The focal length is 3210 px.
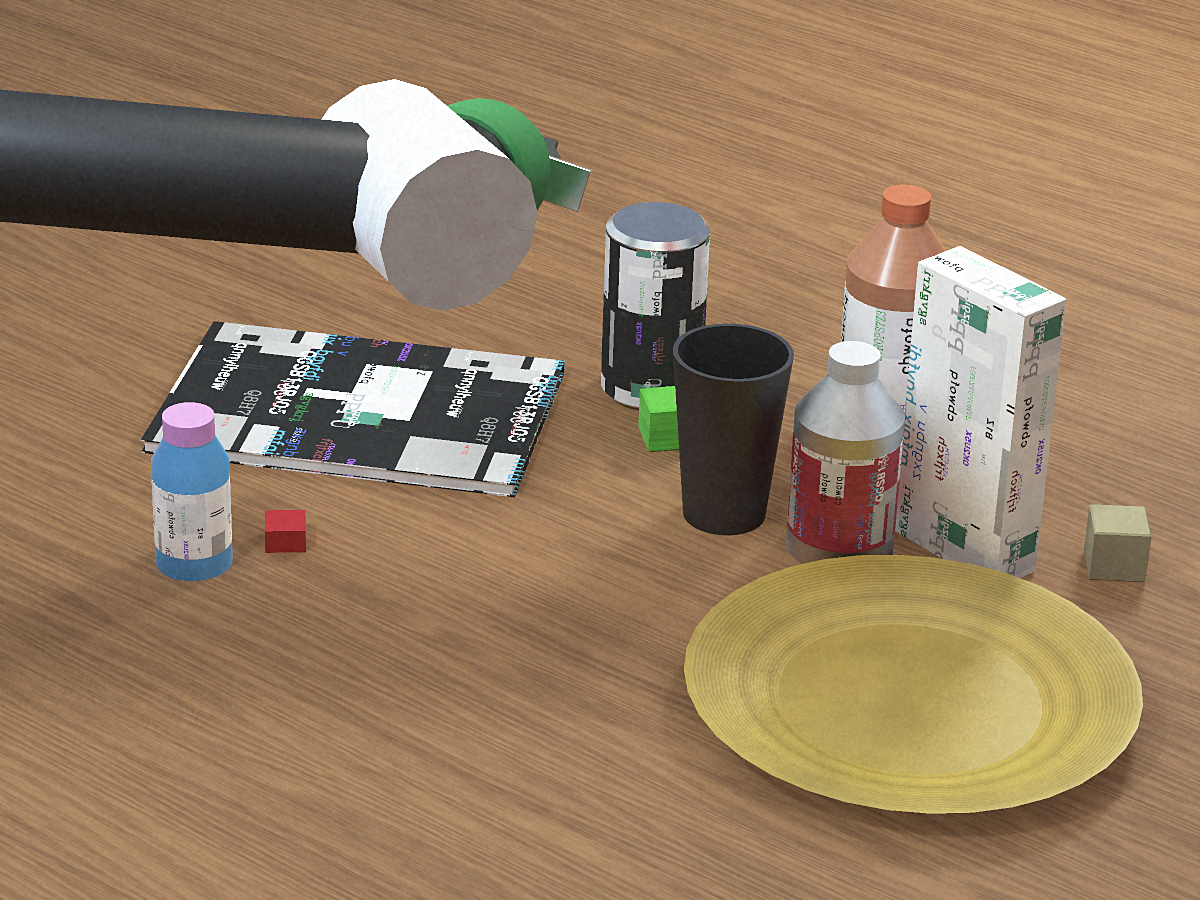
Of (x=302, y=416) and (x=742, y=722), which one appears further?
(x=302, y=416)

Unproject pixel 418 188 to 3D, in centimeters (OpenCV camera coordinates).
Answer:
(-8.2, -11.8, 145.1)

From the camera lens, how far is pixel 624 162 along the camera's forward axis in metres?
2.395

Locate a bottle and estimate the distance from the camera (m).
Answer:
(845, 461), 1.868 m

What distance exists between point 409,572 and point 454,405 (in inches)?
7.33

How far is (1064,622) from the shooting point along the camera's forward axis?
1.840 m

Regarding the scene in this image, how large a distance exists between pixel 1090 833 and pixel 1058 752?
0.059m

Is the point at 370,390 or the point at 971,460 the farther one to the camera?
the point at 370,390

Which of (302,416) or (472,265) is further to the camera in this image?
(302,416)

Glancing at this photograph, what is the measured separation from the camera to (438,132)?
4.830 ft

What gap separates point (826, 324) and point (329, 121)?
74.7 cm

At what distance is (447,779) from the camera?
1.717 m

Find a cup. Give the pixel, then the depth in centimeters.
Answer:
[729,422], 189.2 centimeters

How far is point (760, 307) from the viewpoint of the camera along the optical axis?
86.59 inches

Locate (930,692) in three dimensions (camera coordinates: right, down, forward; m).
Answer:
(0.185, 0.136, 1.795)

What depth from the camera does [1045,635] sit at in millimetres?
1835

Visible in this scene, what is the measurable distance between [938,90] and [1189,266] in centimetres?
33.3

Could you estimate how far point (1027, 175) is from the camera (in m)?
2.396

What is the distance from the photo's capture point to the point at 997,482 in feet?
6.115
